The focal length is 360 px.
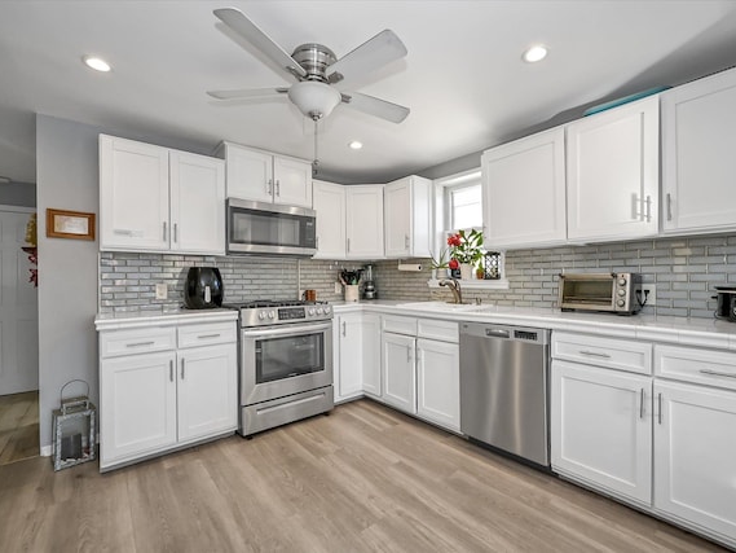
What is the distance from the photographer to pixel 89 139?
2.89 metres

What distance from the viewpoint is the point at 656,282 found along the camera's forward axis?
220 cm

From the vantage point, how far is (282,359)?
310cm

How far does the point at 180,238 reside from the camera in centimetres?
294

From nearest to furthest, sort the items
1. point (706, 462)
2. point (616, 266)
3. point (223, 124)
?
point (706, 462), point (616, 266), point (223, 124)

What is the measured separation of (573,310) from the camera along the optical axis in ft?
7.96

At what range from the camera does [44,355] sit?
2.71 meters

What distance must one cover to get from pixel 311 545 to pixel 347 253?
2.72m

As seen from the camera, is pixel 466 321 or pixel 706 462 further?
pixel 466 321

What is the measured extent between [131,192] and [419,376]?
8.70ft

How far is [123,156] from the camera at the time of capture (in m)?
2.71

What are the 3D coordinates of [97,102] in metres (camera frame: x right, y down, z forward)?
(-1.83, -1.18, 2.53)

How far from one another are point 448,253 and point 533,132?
1.35 m

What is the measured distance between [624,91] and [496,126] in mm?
870

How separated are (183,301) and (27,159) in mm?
2272

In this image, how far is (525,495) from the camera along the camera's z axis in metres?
2.00

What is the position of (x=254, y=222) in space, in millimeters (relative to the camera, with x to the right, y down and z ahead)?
(-1001, -482, 3226)

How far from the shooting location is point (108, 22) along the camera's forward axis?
173cm

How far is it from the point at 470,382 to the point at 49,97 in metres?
3.46

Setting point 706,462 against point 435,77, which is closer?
point 706,462

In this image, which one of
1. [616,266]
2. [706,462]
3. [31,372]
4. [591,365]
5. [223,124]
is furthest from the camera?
[31,372]

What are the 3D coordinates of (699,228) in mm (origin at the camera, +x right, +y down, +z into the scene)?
(1759, -254, 1805)
